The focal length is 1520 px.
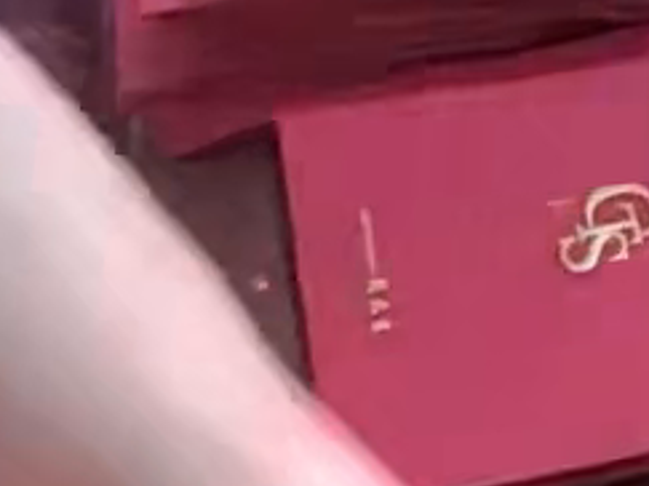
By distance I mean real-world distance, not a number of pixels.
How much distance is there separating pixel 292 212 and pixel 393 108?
4.3cm

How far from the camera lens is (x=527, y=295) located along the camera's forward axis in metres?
0.412

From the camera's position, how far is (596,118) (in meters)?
0.433

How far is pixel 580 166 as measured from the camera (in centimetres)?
42.6

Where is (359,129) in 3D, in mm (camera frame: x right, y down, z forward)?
(10, -33, 448)

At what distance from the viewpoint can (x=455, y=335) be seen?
0.413 m

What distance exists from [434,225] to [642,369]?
0.245 feet

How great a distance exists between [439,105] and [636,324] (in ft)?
0.306

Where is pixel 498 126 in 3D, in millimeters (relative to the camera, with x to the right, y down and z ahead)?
(50, -34, 437)

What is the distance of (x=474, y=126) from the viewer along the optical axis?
0.438 metres

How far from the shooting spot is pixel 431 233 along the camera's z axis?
42.9cm

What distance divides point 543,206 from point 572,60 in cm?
5.7

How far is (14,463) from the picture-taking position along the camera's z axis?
25.9 cm

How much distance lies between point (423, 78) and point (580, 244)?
0.266ft

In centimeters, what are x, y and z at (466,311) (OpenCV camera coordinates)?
(3.9, 1.9, 41.6)

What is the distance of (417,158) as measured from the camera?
1.442ft

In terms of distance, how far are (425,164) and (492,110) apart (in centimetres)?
2.5

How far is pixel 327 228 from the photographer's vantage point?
17.27 inches
